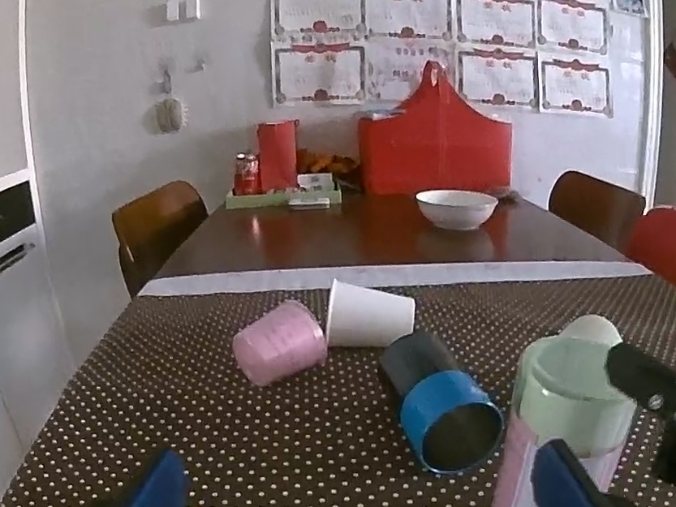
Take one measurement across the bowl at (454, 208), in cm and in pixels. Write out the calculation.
Physical span ~ 15.4 cm
Edges: (419, 210), (494, 210)
Span in the image = 494 - 419 = 75 px
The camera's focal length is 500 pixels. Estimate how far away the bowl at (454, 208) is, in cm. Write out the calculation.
Distance from the camera = focal length * physical span / span in the image = 500 * 15.4 / 75 = 102.7 cm
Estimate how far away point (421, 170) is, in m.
1.306
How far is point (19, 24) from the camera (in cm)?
113.8
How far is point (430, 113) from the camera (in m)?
1.243
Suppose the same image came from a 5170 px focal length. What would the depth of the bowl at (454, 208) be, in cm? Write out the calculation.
Distance from the camera = focal length * physical span / span in the image = 5170 * 15.4 / 75 = 1061.6 cm
